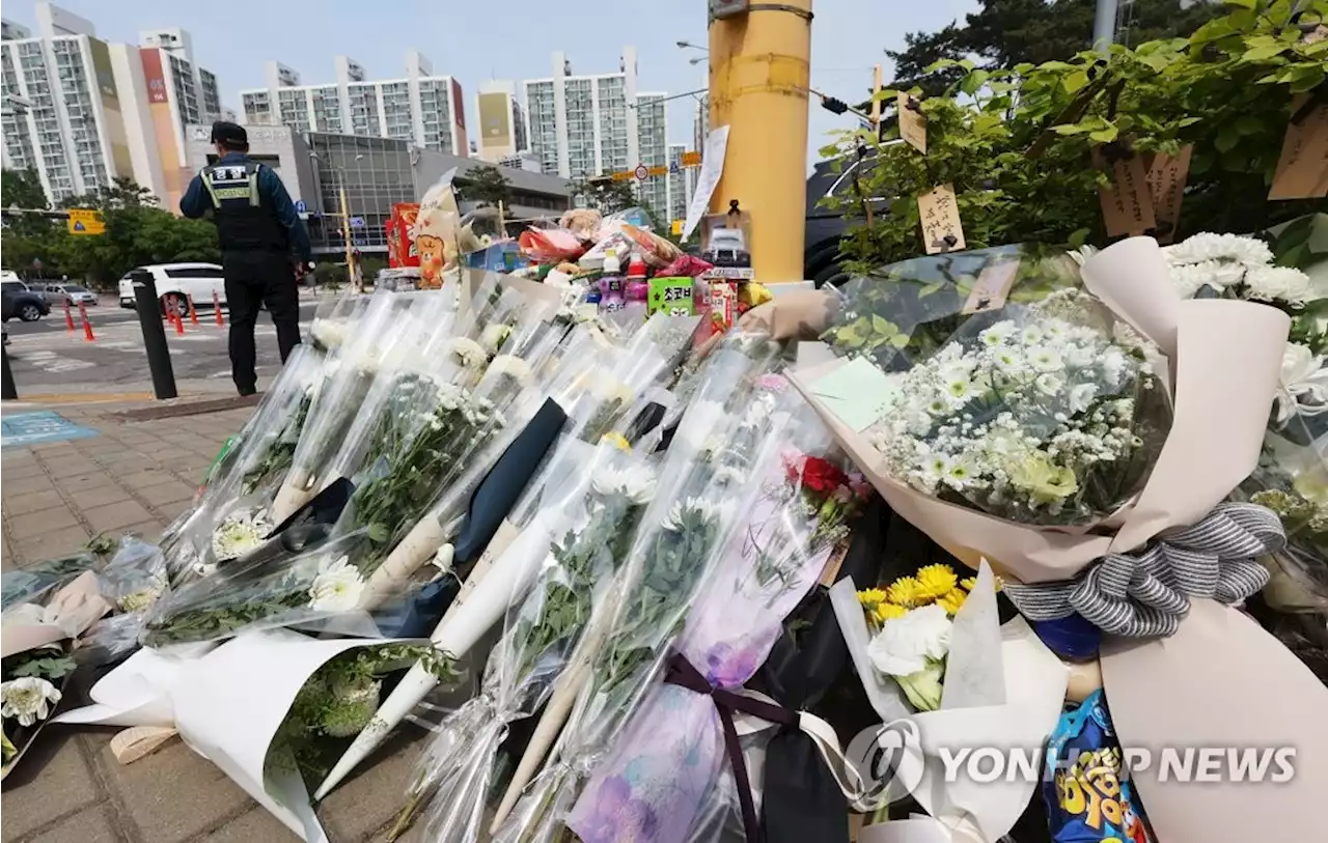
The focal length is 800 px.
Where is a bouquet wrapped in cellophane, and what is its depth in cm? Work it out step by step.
Pixel: (523, 520)
Endpoints: (321, 794), (643, 348)
Apparent size = sqrt((643 - 321)^2 + (794 - 348)^2) = 550 px
True size: about 52.1 cm
Depth = focal length * true size / apparent size = 800 * 52.1 / 550 = 75.8 cm
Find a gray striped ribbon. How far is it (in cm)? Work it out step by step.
Pixel: (1163, 575)
Endpoints: (1028, 617), (1285, 535)
Apparent size = sqrt((1285 - 1028)^2 + (617 - 535)^2) = 270 px
True size: about 17.9 cm
Depth = focal length * true size / apparent size = 800 * 17.9 / 270 = 53.0 cm
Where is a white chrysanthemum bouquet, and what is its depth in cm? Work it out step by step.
Pixel: (1028, 415)
Endpoints: (868, 433), (1163, 398)
Apparent size = sqrt((1163 - 868)^2 + (433 - 398)^2) = 297 px
True size: about 20.1 cm
Depth = focal length * true size / apparent size = 800 * 20.1 / 297 = 54.1 cm
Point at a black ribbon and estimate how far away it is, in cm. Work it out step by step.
Pixel: (507, 481)
Endpoints: (455, 560), (556, 402)
Apparent size = sqrt((556 - 455)^2 + (560 - 402)^2) = 188 px
True size: about 17.7 cm
Depth = focal length * true size / apparent size = 800 * 17.7 / 188 = 75.3 cm
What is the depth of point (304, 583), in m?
0.743
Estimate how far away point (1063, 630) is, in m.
0.556
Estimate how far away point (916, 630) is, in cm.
54.0
